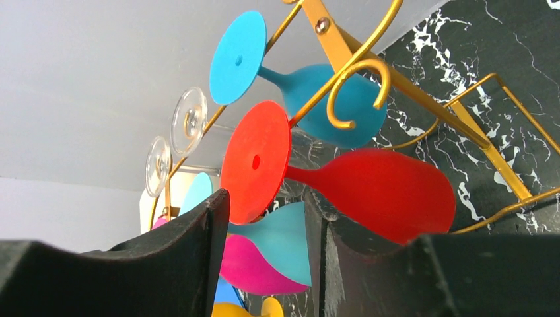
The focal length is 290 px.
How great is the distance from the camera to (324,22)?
0.516 ft

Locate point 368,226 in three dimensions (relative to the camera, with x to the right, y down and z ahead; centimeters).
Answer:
(6.0, 4.4, 19.4)

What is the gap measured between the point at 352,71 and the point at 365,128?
0.165 meters

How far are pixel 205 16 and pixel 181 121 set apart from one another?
237 mm

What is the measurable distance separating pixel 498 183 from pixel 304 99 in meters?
0.285

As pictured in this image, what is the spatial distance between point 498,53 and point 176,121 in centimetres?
42.4

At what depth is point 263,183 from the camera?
155 millimetres

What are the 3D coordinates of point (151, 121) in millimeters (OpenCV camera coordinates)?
(-293, -92, 648)

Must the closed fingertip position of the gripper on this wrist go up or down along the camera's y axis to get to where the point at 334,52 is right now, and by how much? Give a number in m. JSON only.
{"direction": "up", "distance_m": 0.075}

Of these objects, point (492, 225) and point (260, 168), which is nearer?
point (260, 168)

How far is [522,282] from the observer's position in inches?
1.21

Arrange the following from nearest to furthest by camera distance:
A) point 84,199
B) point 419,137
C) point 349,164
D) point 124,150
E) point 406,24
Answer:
point 349,164 < point 419,137 < point 406,24 < point 124,150 < point 84,199

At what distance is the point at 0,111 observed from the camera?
0.548m

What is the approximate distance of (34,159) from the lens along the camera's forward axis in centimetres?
70.1

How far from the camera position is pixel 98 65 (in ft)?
1.605

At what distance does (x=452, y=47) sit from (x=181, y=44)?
429 mm

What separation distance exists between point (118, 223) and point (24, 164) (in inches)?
11.06

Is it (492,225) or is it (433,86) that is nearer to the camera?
(492,225)

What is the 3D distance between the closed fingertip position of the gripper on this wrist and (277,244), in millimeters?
103

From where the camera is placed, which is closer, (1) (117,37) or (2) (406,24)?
(1) (117,37)

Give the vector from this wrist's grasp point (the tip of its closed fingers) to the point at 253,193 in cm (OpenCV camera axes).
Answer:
(-0.7, 0.0, 1.0)

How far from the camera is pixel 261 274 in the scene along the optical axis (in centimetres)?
29.7

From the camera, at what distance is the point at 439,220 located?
0.215 m

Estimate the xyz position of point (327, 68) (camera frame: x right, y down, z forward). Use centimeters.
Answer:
(4.5, -8.8, 26.9)

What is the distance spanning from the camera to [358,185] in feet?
0.649

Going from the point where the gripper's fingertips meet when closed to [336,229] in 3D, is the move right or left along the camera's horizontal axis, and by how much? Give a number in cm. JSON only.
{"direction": "right", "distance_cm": 2.5}

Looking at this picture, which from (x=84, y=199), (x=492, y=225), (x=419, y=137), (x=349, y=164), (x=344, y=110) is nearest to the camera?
(x=349, y=164)
